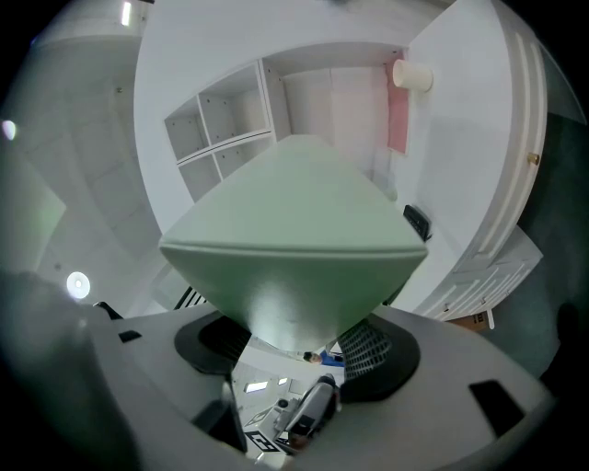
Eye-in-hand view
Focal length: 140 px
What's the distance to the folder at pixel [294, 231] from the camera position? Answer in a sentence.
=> From the viewpoint of this photo, the folder at pixel [294, 231] is 31 mm away.
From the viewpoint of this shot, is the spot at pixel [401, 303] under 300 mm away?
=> no
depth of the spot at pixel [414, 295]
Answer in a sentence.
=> The camera is separated from the spot at pixel [414, 295] by 365 mm.
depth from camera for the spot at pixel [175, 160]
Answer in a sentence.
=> The spot at pixel [175, 160] is at a depth of 606 mm.
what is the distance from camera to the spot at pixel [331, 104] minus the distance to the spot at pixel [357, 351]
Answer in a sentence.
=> With the spot at pixel [357, 351] set to zero depth, the spot at pixel [331, 104] sits at 449 mm.
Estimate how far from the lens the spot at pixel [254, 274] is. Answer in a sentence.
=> The camera depth at the spot at pixel [254, 274] is 32 mm.
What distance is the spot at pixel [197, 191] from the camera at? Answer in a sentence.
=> In camera coordinates, the spot at pixel [197, 191] has a depth of 786 mm.
